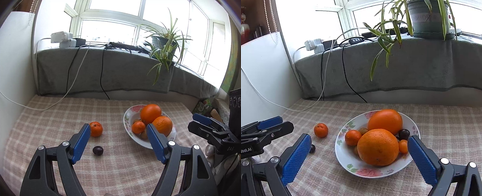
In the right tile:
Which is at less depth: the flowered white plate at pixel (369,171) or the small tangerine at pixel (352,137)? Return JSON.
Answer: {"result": "flowered white plate"}
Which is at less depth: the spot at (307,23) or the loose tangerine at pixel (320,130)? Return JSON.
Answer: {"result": "loose tangerine at pixel (320,130)"}
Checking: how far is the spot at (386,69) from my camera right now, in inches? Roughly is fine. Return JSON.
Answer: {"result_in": 14}
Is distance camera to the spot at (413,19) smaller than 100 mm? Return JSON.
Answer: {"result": false}
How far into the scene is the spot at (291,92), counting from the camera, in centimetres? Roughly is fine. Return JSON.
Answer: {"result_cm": 53}
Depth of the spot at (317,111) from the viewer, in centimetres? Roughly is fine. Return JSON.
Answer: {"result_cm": 43}
